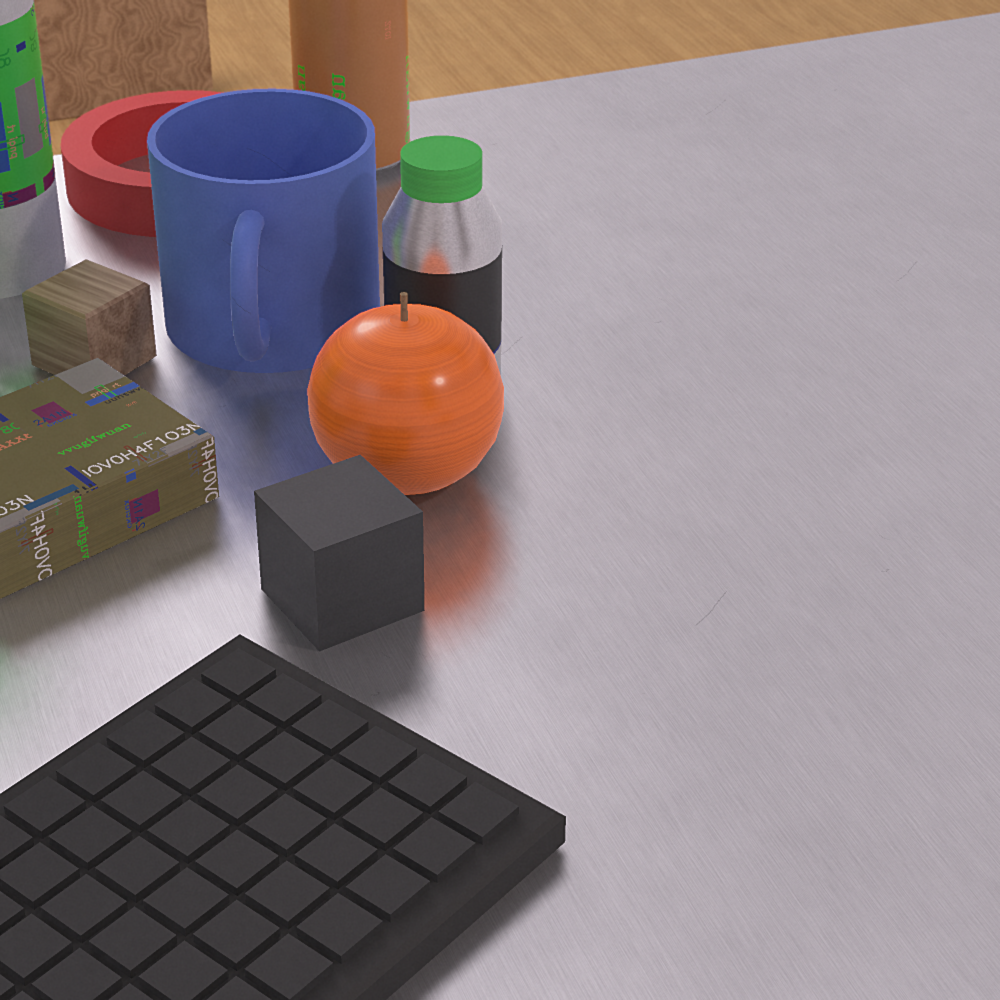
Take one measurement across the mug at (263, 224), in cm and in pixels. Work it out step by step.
Real span ≈ 11.8 cm
Endpoints: (259, 89), (269, 372)
Apparent span = √((269 − 259)² + (372 − 89)²) = 283 px
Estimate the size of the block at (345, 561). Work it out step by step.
Real span ≈ 5.6 cm
Endpoints: (314, 470), (369, 631)
Apparent span = √((369 − 314)² + (631 − 470)²) = 170 px
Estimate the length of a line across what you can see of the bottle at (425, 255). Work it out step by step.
Real span ≈ 4.4 cm
Endpoints: (383, 255), (501, 255)
Apparent span = 501 − 383 = 118 px
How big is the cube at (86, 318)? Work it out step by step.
Real span ≈ 4.8 cm
Endpoints: (26, 324), (152, 312)
Apparent span = √((152 − 26)² + (324 − 312)²) = 127 px
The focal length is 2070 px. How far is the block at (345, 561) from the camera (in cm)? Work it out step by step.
Depth = focal length × real span / apparent span = 2070 × 5.6 / 170 = 68.2 cm
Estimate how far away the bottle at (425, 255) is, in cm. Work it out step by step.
Depth = focal length × real span / apparent span = 2070 × 4.4 / 118 = 77.2 cm
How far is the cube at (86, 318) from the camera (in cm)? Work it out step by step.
Depth = focal length × real span / apparent span = 2070 × 4.8 / 127 = 78.2 cm
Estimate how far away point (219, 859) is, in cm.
56.2
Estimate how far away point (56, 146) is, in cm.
320.4
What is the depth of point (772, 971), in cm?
55.3
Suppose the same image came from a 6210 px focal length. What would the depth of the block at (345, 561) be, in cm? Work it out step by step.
Depth = focal length × real span / apparent span = 6210 × 5.6 / 170 = 204.6 cm
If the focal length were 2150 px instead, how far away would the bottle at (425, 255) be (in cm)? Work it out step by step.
Depth = focal length × real span / apparent span = 2150 × 4.4 / 118 = 80.2 cm
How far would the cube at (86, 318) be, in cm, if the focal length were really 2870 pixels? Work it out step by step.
Depth = focal length × real span / apparent span = 2870 × 4.8 / 127 = 108.5 cm
